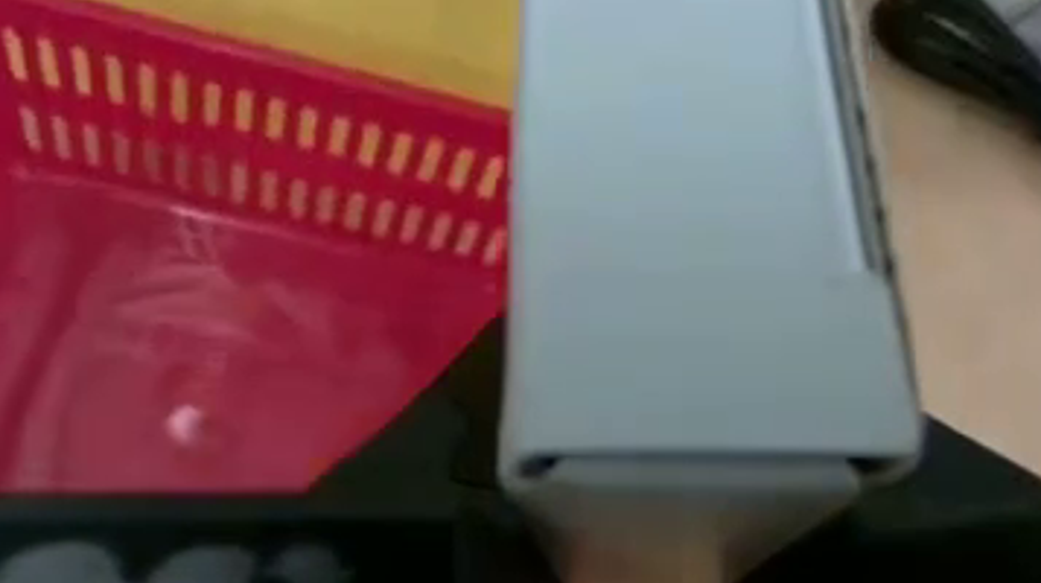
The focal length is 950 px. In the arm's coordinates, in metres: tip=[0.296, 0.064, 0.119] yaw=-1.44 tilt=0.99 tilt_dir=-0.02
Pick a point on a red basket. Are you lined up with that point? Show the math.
Red basket: at (48, 290)
Spot straight below the gripper: (636, 317)
Error right in the image ≈ -0.101 m
Error up in the image ≈ 0.051 m
Image right, in the arm's axes = (cos(yaw), sin(yaw)) = (cos(-1.44), sin(-1.44)) = (0.130, -0.991)
Image up, in the arm's axes = (-sin(yaw), cos(yaw)) = (0.991, 0.130)
Move = error right × image right + error up × image up = -0.101 × (0.130, -0.991) + 0.051 × (0.991, 0.130) = (0.037, 0.107) m
Target = tip + move = (0.296, 0.064) + (0.037, 0.107) = (0.333, 0.171) m
Distance to move = √(0.037² + 0.107²) = 0.113 m
Lined up (within 0.02 m)? 0.113 ≥ 0.02, so no
